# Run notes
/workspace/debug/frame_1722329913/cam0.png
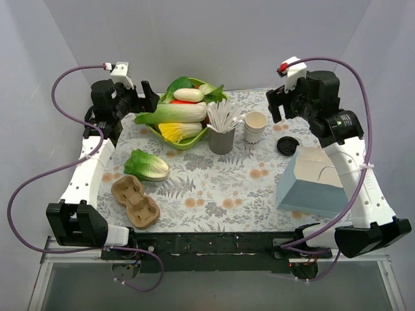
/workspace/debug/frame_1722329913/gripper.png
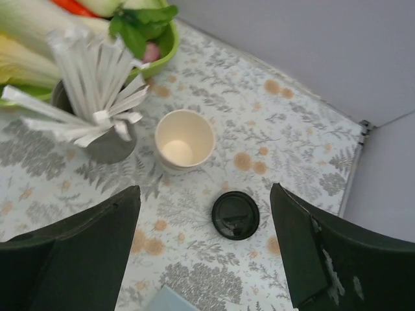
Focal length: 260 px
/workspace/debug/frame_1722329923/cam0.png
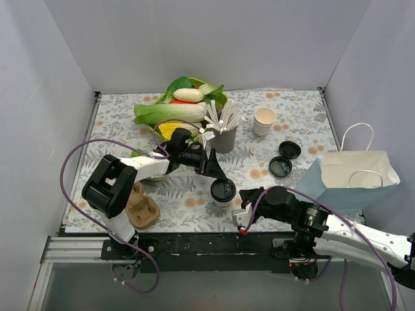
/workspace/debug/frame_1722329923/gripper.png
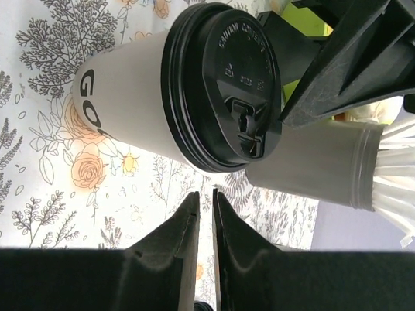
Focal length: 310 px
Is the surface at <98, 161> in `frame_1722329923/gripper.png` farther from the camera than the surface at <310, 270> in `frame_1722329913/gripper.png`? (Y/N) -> Y
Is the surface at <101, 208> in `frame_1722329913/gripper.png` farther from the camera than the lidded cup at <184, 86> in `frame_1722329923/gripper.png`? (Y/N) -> N
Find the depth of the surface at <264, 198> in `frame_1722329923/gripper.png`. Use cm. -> 47 cm
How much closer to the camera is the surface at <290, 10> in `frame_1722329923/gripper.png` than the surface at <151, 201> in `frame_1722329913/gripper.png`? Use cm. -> 6 cm
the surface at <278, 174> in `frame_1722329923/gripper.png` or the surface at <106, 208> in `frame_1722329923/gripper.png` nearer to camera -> The surface at <106, 208> in `frame_1722329923/gripper.png`
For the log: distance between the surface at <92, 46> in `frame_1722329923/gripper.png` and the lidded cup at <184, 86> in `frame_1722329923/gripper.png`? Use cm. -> 12 cm
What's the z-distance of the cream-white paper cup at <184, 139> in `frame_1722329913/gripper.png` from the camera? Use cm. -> 44 cm
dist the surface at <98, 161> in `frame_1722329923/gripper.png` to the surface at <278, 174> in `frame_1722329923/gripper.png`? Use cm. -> 23 cm
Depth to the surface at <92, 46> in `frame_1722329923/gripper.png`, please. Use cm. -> 22 cm
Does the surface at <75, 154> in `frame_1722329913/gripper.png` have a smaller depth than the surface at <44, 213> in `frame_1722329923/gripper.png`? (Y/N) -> N
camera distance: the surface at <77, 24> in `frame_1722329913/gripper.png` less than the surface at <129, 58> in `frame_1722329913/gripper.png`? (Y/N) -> N
